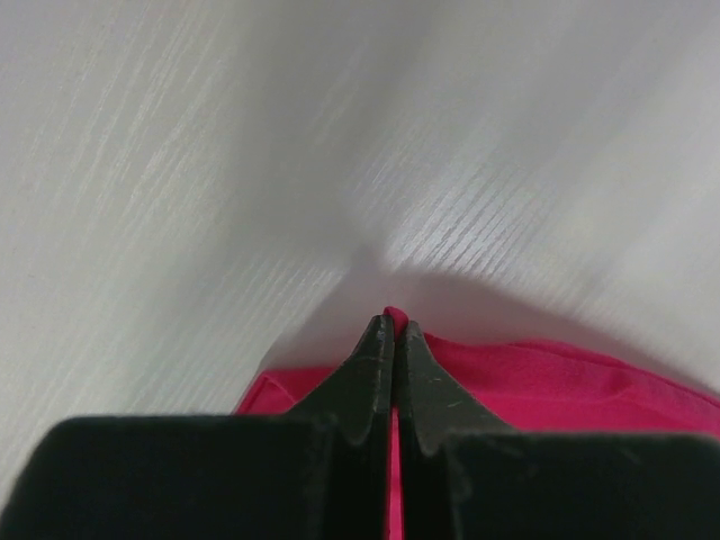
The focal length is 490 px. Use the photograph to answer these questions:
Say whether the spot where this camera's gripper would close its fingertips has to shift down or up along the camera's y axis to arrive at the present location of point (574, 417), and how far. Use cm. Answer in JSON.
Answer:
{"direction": "down", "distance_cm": 4.0}

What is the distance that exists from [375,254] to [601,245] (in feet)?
0.270

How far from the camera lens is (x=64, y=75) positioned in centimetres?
13.8

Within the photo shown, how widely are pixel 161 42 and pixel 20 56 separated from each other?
0.037m

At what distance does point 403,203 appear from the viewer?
0.159m

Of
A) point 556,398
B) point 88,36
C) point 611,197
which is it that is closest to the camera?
point 88,36

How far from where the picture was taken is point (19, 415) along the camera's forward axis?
180 millimetres

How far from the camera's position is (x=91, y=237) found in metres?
0.156

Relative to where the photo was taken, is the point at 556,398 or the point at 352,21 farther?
the point at 556,398

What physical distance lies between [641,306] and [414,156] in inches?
4.29

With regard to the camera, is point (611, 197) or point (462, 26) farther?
point (611, 197)

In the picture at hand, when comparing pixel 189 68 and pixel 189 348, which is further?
pixel 189 348

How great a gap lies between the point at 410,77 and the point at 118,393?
14.8 cm

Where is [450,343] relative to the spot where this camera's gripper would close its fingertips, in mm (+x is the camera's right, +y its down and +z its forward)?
(23, 8, 31)

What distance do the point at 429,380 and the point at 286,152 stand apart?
8.8 centimetres

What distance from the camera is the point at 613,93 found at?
0.148 metres

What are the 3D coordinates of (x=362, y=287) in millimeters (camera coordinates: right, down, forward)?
(1, 6, 170)

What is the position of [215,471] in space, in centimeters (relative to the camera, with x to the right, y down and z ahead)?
(-0.9, 1.3, 3.2)

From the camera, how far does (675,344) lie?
0.190 metres

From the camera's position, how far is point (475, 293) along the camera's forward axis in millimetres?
174

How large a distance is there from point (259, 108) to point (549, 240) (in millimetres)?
106

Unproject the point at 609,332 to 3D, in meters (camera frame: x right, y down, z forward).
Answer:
(0.099, 0.025, 0.185)

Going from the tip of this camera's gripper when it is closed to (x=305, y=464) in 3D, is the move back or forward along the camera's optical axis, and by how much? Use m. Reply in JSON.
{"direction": "back", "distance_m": 0.116}

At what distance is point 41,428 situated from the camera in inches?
7.20

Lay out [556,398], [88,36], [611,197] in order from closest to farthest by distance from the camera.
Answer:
[88,36], [611,197], [556,398]

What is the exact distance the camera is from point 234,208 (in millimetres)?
156

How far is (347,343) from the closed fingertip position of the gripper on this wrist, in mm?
34
